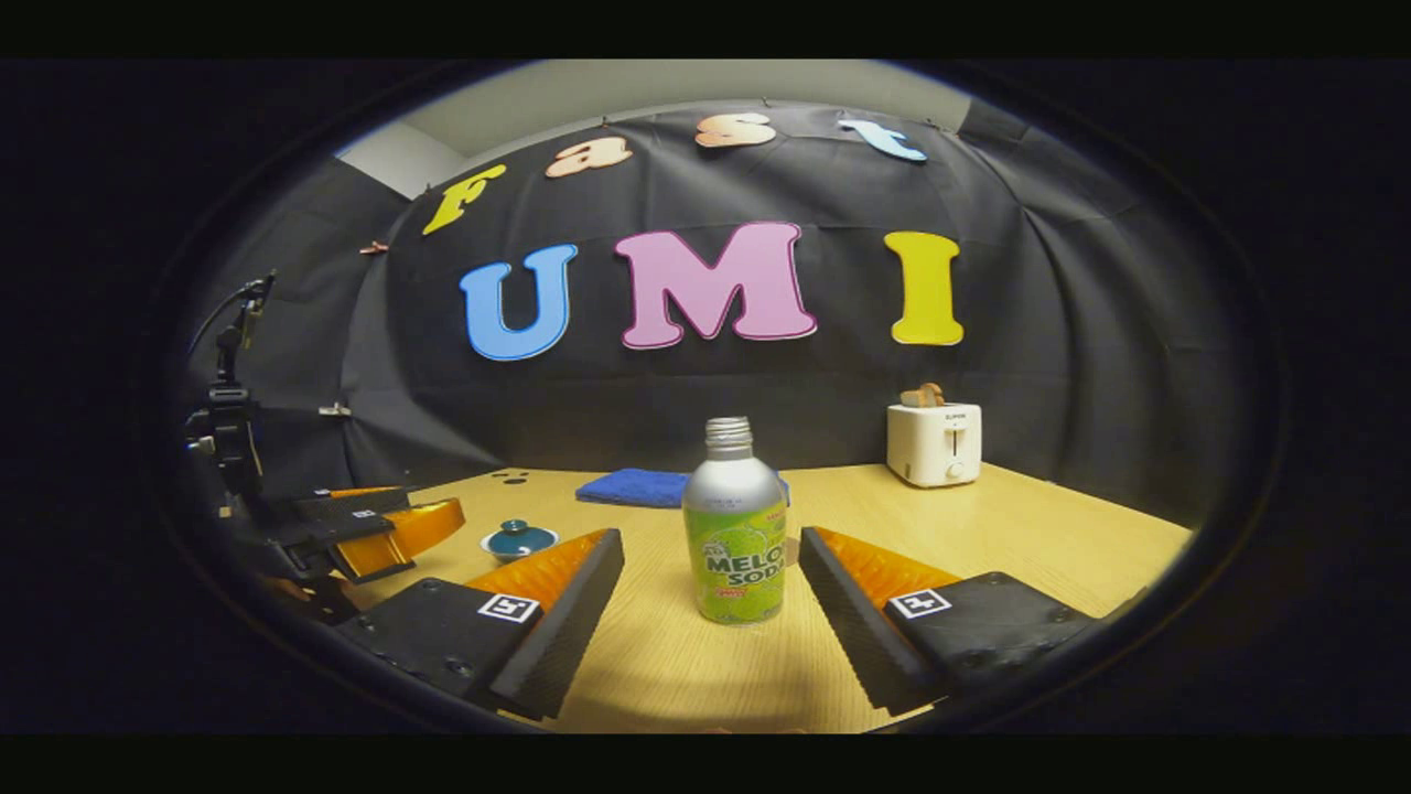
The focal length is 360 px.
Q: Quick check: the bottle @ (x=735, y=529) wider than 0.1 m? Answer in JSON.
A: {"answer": false}
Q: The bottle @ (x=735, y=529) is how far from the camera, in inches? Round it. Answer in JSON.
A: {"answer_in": 8}
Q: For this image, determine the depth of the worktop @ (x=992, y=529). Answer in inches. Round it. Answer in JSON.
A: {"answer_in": 12}
